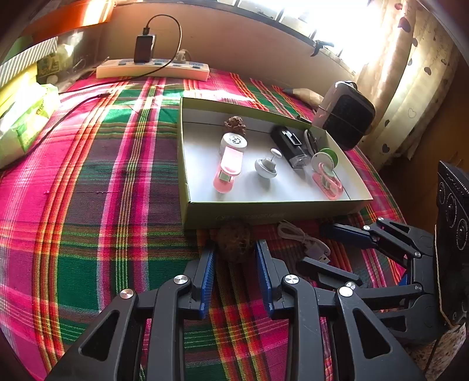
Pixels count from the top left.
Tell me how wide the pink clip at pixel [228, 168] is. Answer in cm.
1.7 centimetres.
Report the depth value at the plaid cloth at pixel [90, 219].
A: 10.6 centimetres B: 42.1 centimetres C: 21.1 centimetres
A
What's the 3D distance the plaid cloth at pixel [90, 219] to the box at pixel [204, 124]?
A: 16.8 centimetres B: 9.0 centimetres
A
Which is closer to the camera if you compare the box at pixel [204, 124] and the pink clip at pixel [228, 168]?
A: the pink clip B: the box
A
